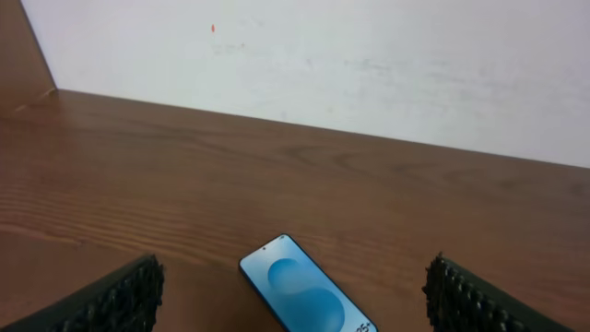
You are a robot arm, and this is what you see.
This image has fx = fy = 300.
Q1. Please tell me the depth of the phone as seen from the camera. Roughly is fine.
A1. 31cm

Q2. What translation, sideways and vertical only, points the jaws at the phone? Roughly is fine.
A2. right: 2cm, down: 20cm

